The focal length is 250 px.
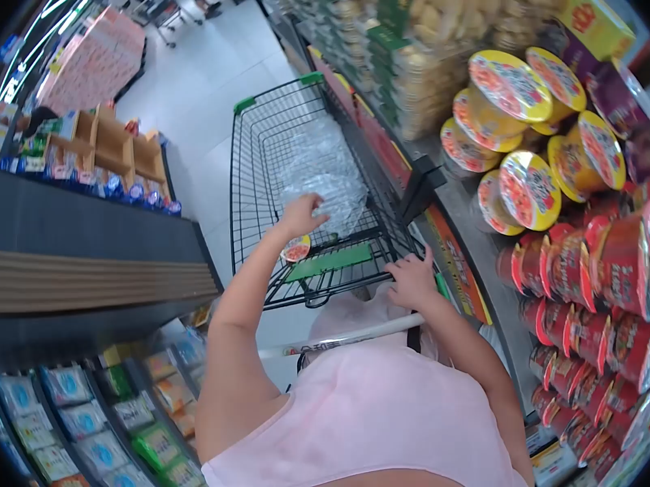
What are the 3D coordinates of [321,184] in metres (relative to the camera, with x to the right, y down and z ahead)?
(-0.017, -0.244, 1.026)

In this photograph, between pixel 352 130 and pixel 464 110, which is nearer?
pixel 464 110

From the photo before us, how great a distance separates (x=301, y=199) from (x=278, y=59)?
1916 mm

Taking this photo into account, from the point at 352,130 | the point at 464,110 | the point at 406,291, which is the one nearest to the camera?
the point at 464,110

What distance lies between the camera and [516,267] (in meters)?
0.376

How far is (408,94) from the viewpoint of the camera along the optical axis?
1.165 ft

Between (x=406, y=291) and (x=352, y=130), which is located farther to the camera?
(x=352, y=130)

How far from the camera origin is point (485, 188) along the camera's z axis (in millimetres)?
403

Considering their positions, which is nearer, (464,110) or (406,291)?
(464,110)

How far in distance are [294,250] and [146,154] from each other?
1.865 metres

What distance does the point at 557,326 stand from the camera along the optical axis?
0.296m

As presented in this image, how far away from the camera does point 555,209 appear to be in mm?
281

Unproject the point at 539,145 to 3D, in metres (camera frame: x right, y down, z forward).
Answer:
(0.472, -0.219, 0.368)

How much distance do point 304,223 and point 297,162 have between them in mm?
631

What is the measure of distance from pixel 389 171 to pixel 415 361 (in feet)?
2.444

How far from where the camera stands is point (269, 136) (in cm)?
102.8

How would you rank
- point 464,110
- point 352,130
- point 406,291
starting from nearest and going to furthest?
point 464,110, point 406,291, point 352,130

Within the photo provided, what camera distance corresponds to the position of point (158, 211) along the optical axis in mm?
1398

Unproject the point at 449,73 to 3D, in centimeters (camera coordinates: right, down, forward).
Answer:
(21.4, -29.9, 32.1)

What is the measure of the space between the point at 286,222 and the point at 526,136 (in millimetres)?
536

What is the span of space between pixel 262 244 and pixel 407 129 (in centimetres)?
40.1

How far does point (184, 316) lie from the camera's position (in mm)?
1457

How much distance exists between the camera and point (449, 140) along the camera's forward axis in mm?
430
